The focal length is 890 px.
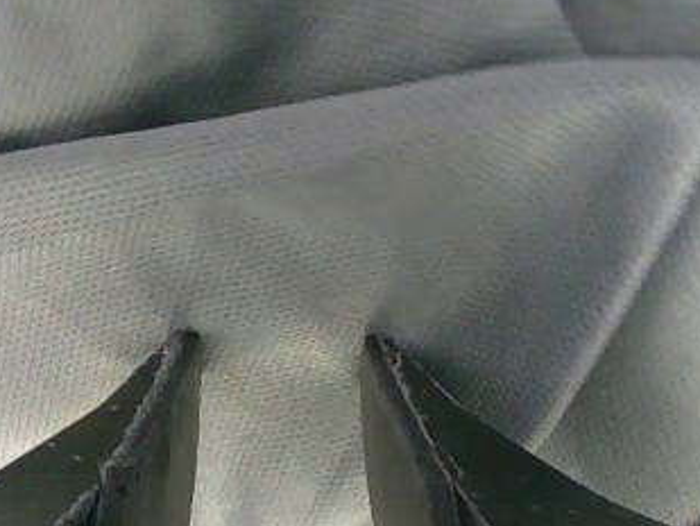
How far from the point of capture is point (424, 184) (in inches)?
5.13

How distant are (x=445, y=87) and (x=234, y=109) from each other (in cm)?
3.3

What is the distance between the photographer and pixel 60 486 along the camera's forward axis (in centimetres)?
8.5

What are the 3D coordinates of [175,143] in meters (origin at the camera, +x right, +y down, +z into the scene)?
(-0.026, -0.017, 0.129)

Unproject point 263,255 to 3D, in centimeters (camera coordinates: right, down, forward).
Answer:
(-1.3, -0.1, 13.7)

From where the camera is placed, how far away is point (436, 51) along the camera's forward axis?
0.127m

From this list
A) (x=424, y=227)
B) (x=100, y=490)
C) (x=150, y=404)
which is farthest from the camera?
(x=424, y=227)

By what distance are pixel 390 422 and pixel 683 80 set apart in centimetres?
6.0

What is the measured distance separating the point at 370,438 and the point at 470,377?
19 millimetres

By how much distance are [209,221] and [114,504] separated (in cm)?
6.0

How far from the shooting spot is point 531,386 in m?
0.140

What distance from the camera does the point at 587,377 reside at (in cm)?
14.1

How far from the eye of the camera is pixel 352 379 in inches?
5.78

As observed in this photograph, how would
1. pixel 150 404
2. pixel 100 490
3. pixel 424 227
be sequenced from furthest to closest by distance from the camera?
1. pixel 424 227
2. pixel 150 404
3. pixel 100 490

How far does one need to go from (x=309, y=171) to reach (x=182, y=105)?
2.3 cm

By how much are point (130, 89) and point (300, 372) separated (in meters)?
0.053

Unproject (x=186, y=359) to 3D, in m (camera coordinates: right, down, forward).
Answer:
(-0.025, 0.015, 0.135)

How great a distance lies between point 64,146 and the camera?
0.130 m

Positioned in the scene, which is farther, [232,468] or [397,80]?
[232,468]

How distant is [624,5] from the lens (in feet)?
0.409

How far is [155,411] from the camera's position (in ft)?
0.354

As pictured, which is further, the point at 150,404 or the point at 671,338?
the point at 671,338

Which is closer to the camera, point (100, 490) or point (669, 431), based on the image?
point (100, 490)
